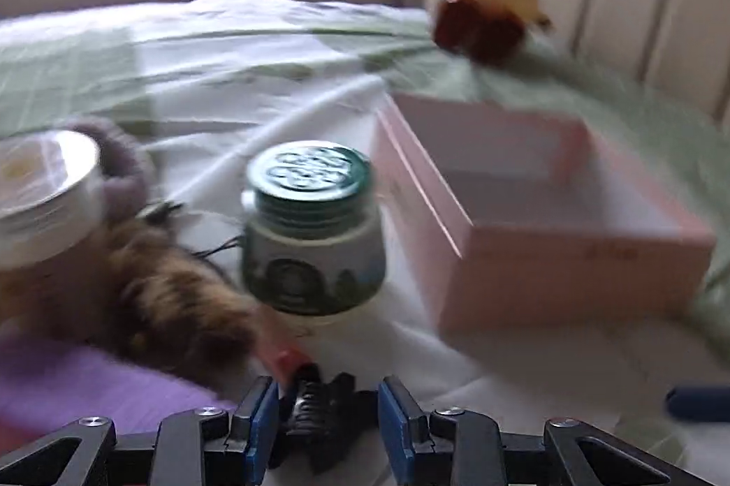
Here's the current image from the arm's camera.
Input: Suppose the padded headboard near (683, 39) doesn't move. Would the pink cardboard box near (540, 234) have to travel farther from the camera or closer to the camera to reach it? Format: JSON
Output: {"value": "farther"}
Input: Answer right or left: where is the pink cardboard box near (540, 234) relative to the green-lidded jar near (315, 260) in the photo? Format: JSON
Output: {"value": "right"}
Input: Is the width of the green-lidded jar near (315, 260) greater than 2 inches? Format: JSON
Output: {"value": true}
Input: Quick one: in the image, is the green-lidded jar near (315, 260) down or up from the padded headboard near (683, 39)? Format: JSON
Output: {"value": "down"}
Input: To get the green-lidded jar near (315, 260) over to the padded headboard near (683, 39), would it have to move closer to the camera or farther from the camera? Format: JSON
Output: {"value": "farther"}
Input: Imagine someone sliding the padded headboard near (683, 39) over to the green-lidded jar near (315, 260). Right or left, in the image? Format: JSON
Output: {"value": "left"}
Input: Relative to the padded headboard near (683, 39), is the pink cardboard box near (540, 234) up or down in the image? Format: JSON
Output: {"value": "down"}
